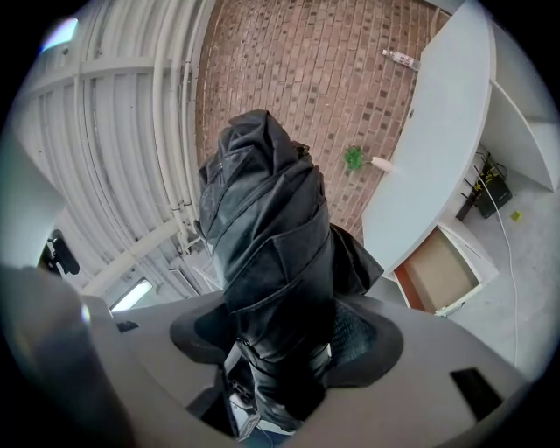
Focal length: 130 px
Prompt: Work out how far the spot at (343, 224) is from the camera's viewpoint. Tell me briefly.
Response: In this image, the depth of the spot at (343, 224) is roughly 1.015 meters.

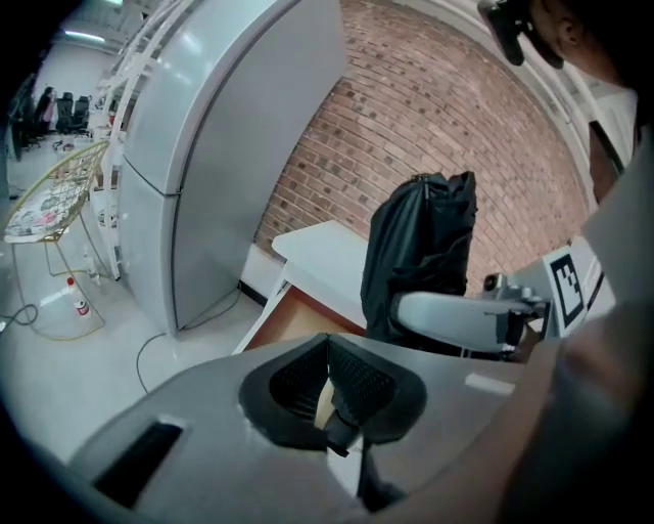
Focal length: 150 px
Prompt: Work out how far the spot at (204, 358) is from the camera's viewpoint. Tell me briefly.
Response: In this image, the depth of the spot at (204, 358) is roughly 0.550 meters.

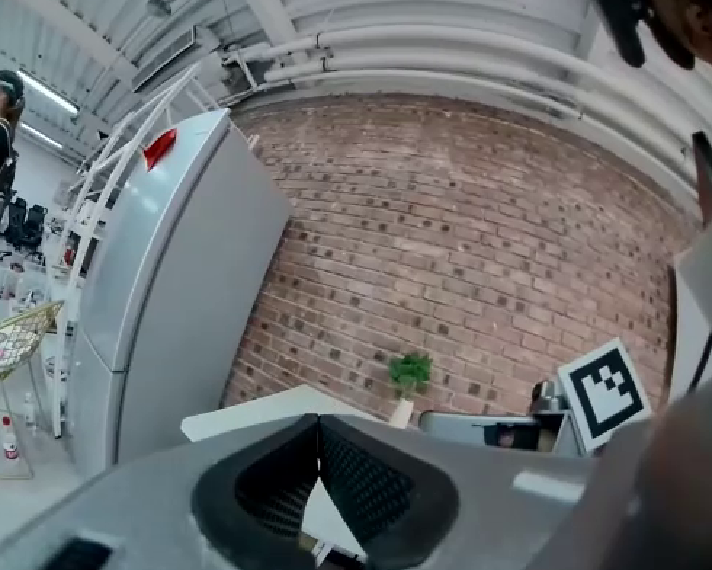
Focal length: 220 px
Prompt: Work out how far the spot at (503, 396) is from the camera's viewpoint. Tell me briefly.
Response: In this image, the depth of the spot at (503, 396) is roughly 0.722 meters.

